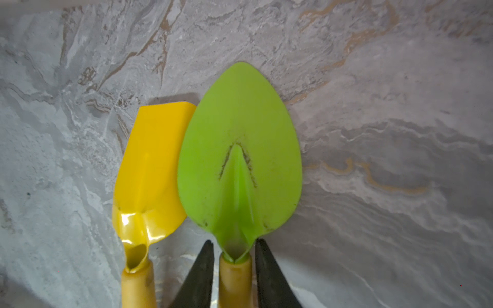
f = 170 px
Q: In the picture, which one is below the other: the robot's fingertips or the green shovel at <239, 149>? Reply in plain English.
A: In the picture, the robot's fingertips are below the green shovel at <239, 149>.
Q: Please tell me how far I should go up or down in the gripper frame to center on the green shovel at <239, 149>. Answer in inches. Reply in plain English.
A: The gripper's vertical error to the green shovel at <239, 149>, expressed in its own frame, is 1.9 in up.
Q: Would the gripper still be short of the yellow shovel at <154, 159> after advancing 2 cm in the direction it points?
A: Yes
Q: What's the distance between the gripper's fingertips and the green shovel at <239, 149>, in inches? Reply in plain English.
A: The gap from the gripper tips to the green shovel at <239, 149> is around 2.1 in.
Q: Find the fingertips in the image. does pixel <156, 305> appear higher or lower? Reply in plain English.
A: Pixel <156, 305> is lower in the image.
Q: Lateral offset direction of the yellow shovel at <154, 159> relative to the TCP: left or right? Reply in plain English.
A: The lateral correction needed for the yellow shovel at <154, 159> is to the left.
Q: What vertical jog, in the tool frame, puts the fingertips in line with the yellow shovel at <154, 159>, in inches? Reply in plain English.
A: The TCP, moving up or down in the gripper's own frame to center on the yellow shovel at <154, 159>, needs to go 1.4 in up.
